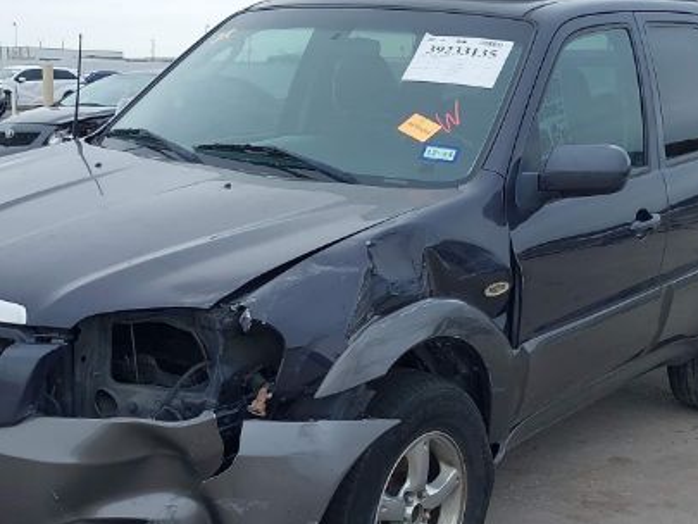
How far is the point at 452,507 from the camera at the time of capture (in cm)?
386

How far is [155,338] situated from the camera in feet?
10.8

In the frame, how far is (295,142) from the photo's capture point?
14.2 feet

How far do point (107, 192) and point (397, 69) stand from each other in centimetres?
116

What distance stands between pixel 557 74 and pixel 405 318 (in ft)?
4.43

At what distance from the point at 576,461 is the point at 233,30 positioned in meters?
2.32

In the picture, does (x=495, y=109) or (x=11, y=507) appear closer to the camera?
(x=11, y=507)

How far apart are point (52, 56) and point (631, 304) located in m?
64.1

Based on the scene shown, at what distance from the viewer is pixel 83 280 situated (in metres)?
3.20

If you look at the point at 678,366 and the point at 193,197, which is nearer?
the point at 193,197

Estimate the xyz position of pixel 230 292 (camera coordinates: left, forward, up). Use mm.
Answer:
(301, 3172, -76)

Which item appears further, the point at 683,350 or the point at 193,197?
the point at 683,350

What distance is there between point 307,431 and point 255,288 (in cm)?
39

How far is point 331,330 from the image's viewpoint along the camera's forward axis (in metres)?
3.29

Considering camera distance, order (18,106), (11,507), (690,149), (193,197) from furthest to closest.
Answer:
1. (18,106)
2. (690,149)
3. (193,197)
4. (11,507)

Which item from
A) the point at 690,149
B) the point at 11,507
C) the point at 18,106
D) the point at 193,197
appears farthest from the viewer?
the point at 18,106

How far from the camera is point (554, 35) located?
4.46m

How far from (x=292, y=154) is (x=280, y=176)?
17 centimetres

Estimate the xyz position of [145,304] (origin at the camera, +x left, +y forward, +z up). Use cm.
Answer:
(51, 312, -11)

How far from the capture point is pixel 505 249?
403 centimetres

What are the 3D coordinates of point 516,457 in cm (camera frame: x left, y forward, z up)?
(-71, 537, -84)

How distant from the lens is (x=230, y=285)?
3.19 m

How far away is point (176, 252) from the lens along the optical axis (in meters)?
3.34
